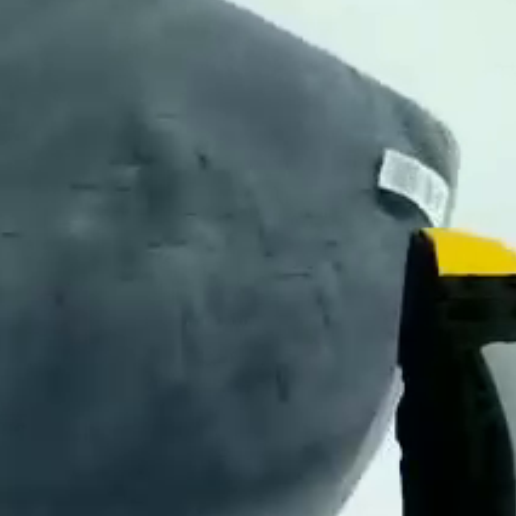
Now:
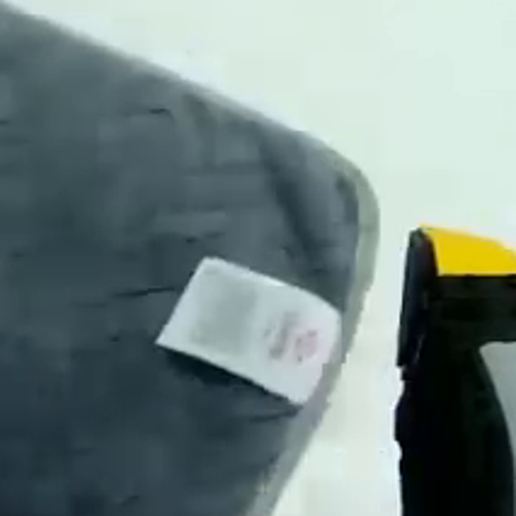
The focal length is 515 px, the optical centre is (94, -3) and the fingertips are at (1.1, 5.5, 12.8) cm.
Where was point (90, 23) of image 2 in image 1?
[269, 13]
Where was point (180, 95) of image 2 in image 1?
[345, 68]
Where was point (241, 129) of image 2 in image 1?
[385, 93]
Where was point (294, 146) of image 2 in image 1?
[417, 109]
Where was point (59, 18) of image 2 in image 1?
[250, 7]
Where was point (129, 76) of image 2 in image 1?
[309, 51]
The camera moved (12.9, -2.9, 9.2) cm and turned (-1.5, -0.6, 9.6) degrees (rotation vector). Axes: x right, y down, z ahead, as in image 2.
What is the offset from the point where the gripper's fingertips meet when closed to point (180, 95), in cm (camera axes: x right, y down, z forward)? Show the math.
Match in image 1: (345, 68)
Lens distortion: too large to triangulate
Depth ≈ 19.8 cm
Right of the camera ≈ 3.4 cm
Down from the camera ≈ 3.9 cm
From the fingertips = (right, down, depth) − fingertips = (3.4, 3.9, 19.8) − (1.1, 5.5, 12.8) = (2.3, -1.6, 7.0) cm
Would the fingertips close on that exact spot? no
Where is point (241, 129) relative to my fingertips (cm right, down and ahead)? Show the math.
Match in image 1: (385, 93)
Lens distortion: too large to triangulate
Depth ≈ 18.2 cm
Right of the camera ≈ 5.5 cm
Down from the camera ≈ 4.9 cm
From the fingertips = (right, down, depth) − fingertips = (5.5, 4.9, 18.2) − (1.1, 5.5, 12.8) = (4.4, -0.6, 5.4) cm
Would the fingertips close on that exact spot? no
